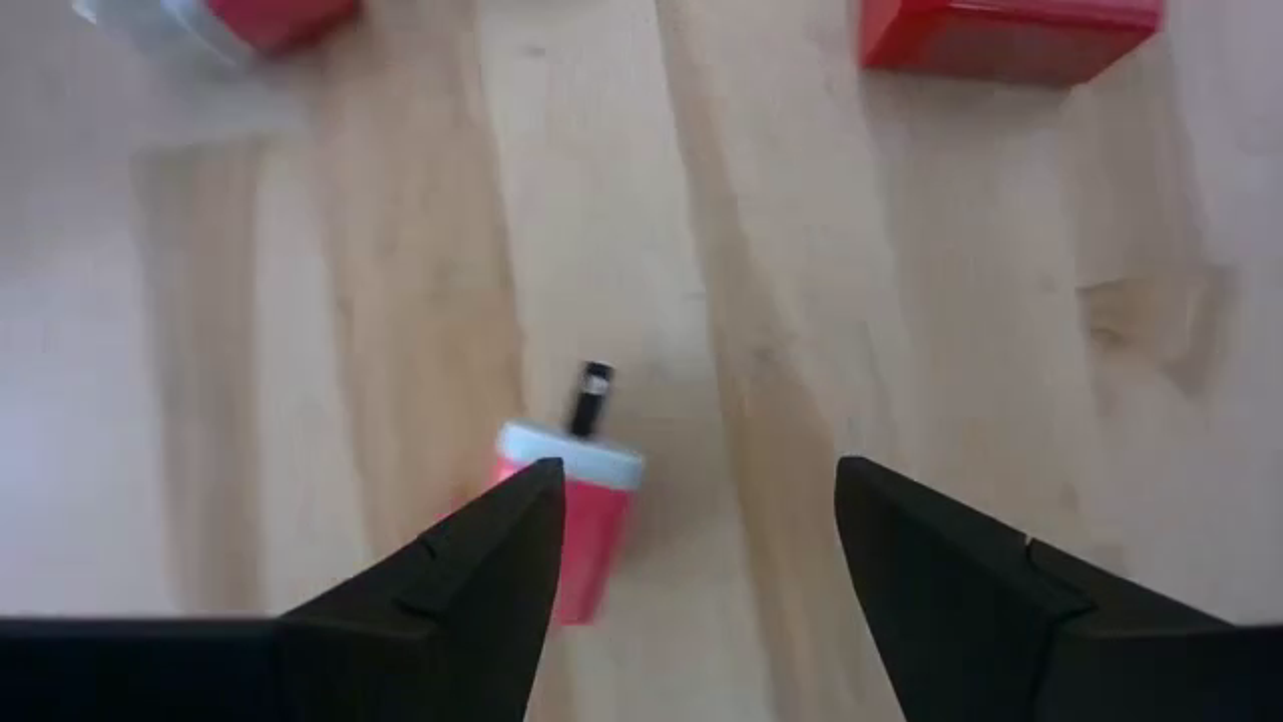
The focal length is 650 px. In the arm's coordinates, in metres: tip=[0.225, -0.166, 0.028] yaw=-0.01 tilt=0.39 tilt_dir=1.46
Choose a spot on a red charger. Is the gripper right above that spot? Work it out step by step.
Red charger: at (582, 518)
Going straight down, the gripper lands at: (684, 457)
Gap right in the picture ≈ -0.022 m
Gap up in the picture ≈ -0.008 m
Picture right, in the arm's axes = (cos(yaw), sin(yaw)) = (cos(-0.01), sin(-0.01)) = (1.000, -0.010)
Picture up, in the arm's axes = (-sin(yaw), cos(yaw)) = (0.010, 1.000)
Move = gap right × picture right + gap up × picture up = -0.022 × (1.000, -0.010) + (-0.008) × (0.010, 1.000) = (-0.022, -0.008) m
New position = tip + move = (0.225, -0.166) + (-0.022, -0.008) = (0.203, -0.174) m
Distance to move = √((-0.022)² + (-0.008)²) = 0.023 m
Lined up (within 0.02 m)? 0.023 ≥ 0.02, so no
